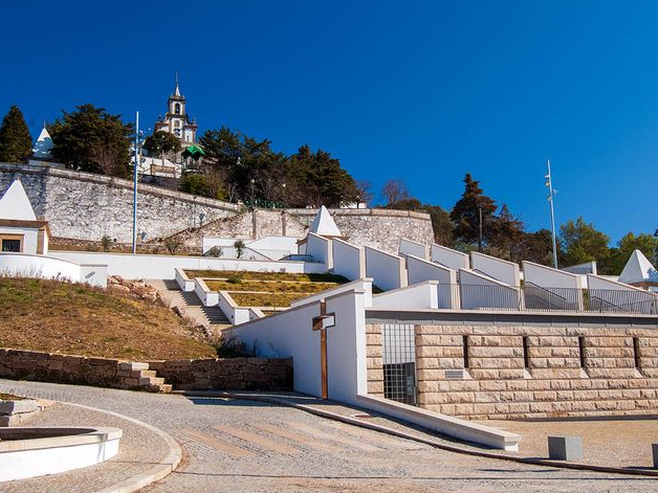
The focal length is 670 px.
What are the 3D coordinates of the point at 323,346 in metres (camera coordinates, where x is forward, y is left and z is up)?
(17.12, 0.15, -2.58)

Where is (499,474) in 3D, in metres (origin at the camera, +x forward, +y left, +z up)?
(9.07, -2.31, -3.10)

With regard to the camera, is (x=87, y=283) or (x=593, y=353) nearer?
(x=593, y=353)

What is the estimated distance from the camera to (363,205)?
78.1 meters

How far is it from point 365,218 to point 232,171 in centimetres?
1730

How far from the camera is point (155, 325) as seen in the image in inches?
899

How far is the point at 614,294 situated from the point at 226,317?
49.8ft

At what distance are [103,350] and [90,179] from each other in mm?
37318

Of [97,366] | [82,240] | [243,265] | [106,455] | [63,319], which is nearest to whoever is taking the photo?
[106,455]

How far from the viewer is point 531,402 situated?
19201mm

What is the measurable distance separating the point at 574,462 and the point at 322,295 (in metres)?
14.5

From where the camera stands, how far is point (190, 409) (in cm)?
1400

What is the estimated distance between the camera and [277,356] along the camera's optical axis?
19.9 m

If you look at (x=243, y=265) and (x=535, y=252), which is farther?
(x=535, y=252)

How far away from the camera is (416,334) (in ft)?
59.0

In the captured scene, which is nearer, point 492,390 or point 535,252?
point 492,390

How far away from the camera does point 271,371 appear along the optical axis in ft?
60.9

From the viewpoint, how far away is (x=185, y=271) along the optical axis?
119ft

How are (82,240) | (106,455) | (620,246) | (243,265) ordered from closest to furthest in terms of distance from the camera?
(106,455) < (243,265) < (82,240) < (620,246)

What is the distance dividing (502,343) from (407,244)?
28.5 m

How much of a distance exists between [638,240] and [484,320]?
168 feet

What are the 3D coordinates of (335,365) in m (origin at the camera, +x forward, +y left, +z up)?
(16.57, -0.17, -2.97)

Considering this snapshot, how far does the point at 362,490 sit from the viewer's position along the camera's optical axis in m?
7.73
